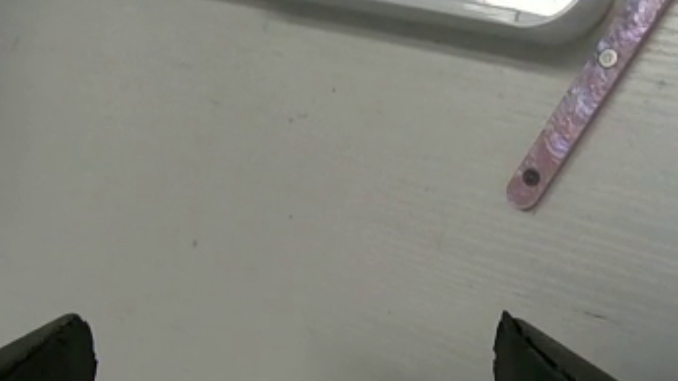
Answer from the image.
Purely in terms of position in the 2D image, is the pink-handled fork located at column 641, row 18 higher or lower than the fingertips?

Higher.

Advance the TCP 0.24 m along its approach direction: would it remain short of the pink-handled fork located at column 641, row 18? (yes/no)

No.

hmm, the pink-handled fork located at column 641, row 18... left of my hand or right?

right

